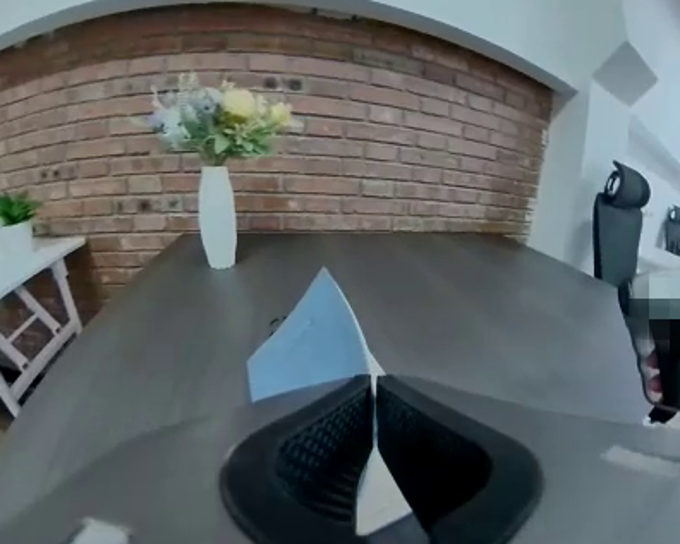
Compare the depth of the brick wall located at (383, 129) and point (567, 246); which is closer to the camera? the brick wall located at (383, 129)
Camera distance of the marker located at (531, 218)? no marker in this image
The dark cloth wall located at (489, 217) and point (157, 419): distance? dark cloth wall not visible
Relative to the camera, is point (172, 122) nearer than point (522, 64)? yes
